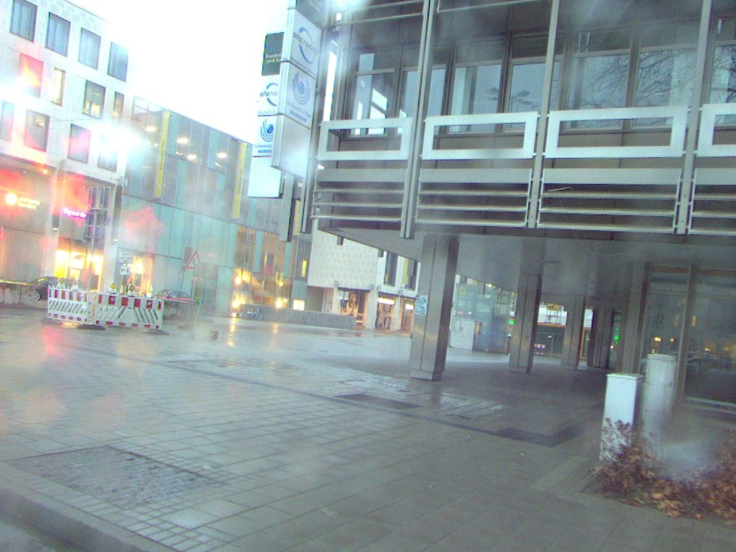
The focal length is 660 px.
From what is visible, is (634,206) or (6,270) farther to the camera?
(6,270)

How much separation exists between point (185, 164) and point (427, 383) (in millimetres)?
54920

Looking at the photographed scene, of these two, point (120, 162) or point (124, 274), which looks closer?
point (124, 274)

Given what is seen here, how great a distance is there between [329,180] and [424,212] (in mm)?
2131

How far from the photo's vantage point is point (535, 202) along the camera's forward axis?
12.1 m

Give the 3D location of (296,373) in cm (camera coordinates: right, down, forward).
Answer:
(-144, 188, 1327)

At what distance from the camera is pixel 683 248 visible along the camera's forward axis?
1228 centimetres

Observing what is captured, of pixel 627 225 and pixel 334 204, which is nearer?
pixel 627 225

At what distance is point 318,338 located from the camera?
31.6m

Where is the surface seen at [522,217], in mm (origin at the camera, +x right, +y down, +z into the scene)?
(3075, -1097, 13269)

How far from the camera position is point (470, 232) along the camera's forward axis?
45.3 ft

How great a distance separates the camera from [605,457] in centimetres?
738

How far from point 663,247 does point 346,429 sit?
7.77 m

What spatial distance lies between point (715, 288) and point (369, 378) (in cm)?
994

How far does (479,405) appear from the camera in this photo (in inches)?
454

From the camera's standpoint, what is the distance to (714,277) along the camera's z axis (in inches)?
567

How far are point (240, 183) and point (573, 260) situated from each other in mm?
57273

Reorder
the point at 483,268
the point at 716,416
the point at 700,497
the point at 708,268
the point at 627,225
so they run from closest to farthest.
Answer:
the point at 700,497
the point at 627,225
the point at 716,416
the point at 708,268
the point at 483,268

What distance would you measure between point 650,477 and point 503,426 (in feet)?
9.42

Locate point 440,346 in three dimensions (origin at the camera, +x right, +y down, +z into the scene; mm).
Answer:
(1589, 1488, 14414)

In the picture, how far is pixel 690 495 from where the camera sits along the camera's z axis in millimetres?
5936

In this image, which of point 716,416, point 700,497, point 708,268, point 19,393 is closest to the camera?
point 700,497

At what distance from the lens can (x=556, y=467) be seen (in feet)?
23.0
